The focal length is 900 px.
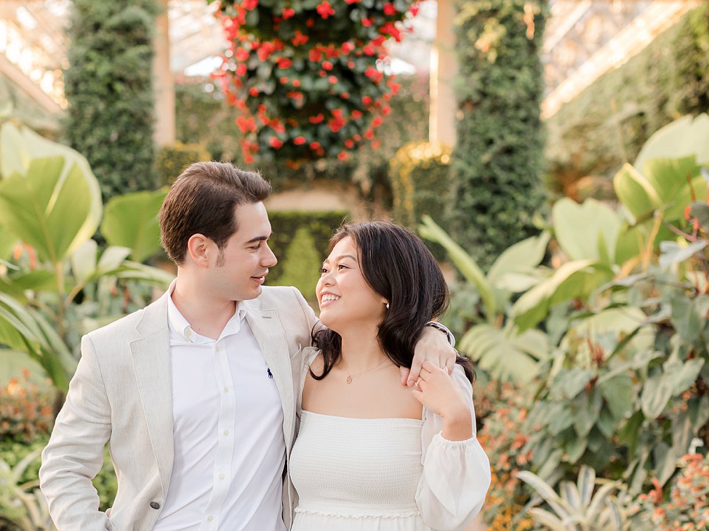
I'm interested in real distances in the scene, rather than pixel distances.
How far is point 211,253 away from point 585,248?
3714 mm

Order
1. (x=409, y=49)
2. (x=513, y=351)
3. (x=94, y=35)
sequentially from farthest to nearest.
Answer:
(x=409, y=49) → (x=94, y=35) → (x=513, y=351)

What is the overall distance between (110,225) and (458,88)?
3.47 meters

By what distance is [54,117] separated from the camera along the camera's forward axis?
7709mm

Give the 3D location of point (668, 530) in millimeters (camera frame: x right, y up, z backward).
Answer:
(1016, -861, -3027)

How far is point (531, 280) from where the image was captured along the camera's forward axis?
17.0 ft

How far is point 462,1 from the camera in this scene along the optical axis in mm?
7405

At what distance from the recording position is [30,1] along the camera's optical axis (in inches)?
531

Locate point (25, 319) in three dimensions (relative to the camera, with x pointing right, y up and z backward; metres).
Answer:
(-1.14, -0.19, -3.05)

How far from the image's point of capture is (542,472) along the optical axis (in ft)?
13.3

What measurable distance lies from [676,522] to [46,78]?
17.9 meters

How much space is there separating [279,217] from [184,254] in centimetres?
733

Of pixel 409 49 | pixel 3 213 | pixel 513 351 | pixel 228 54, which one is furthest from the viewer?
pixel 409 49

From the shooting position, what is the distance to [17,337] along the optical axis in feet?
10.0

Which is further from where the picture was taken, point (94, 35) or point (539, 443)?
point (94, 35)

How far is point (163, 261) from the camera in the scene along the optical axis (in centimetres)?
852

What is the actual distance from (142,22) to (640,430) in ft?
16.7

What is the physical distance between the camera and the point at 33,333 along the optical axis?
3.03m

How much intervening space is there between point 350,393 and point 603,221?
11.9 ft

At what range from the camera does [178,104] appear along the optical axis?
45.3 feet

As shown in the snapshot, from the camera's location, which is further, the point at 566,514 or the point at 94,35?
the point at 94,35

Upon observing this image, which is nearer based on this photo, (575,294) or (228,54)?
(228,54)

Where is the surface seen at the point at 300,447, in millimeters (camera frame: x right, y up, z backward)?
(-111, -371, -1846)
